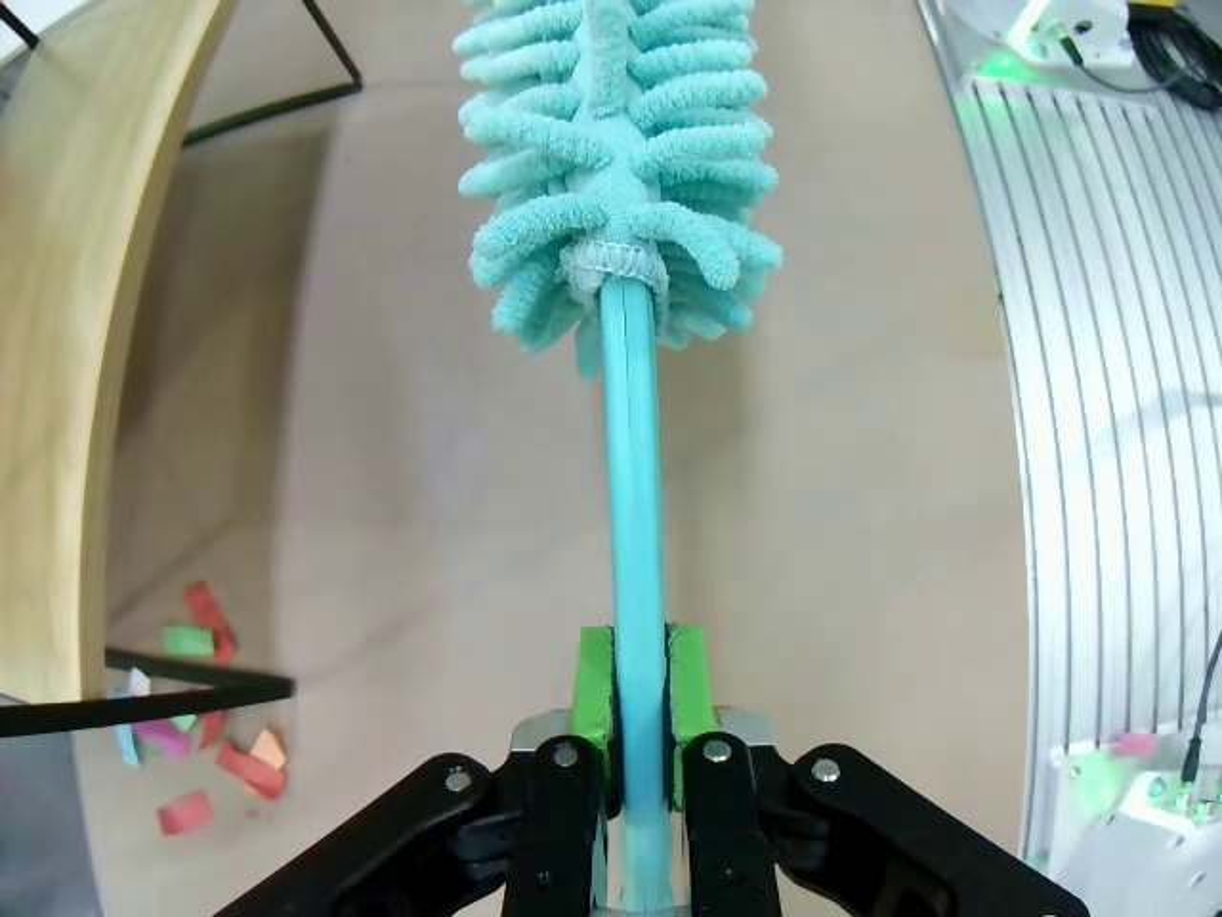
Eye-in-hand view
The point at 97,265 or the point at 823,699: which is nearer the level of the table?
It's the point at 823,699.
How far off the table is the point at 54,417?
It's 162 millimetres up.
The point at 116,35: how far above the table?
Its height is 163 millimetres.
